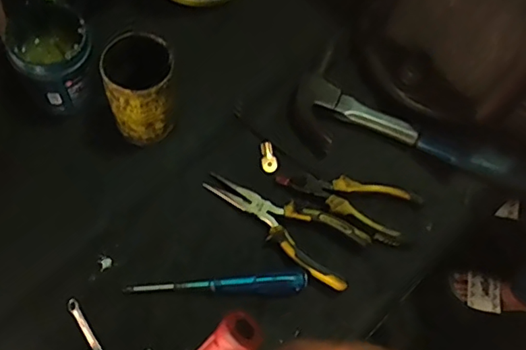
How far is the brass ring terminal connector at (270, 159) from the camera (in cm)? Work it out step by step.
Edges: (267, 140), (269, 174)
Actual size across the line of sight ≈ 4.1 cm
Size in the image = √((269 − 267)² + (174 − 140)²) = 34 px
Focal length ≈ 520 px
Distance = focal length × actual size / size in the image = 520 × 4.1 / 34 = 62.7 cm
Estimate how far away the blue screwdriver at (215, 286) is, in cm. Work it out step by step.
Edges: (124, 292), (307, 275)
Actual size across the line of sight ≈ 20.1 cm
Size in the image = √((307 − 124)² + (292 − 275)²) = 184 px
Distance = focal length × actual size / size in the image = 520 × 20.1 / 184 = 56.8 cm
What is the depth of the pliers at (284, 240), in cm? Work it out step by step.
Edges: (210, 173), (347, 288)
Actual size across the line of sight ≈ 20.3 cm
Size in the image = √((347 − 210)² + (288 − 173)²) = 179 px
Distance = focal length × actual size / size in the image = 520 × 20.3 / 179 = 59.0 cm
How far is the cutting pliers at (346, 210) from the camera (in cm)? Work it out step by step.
Edges: (277, 178), (405, 242)
Actual size across the line of sight ≈ 16.8 cm
Size in the image = √((405 − 277)² + (242 − 178)²) = 143 px
Distance = focal length × actual size / size in the image = 520 × 16.8 / 143 = 61.1 cm
